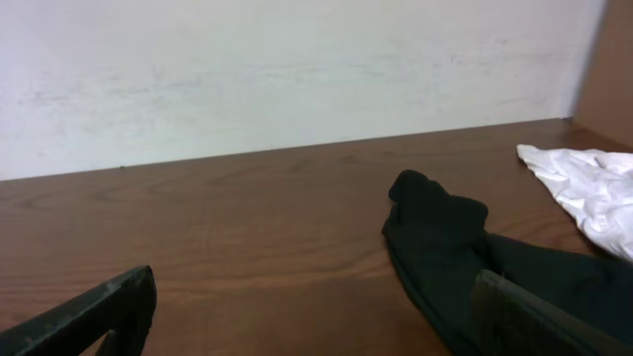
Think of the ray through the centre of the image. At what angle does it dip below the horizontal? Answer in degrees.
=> 29
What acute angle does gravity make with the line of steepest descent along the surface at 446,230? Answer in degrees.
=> 70
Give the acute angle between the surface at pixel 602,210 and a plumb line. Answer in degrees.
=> 84
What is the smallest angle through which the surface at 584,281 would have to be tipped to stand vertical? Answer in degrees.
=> 78
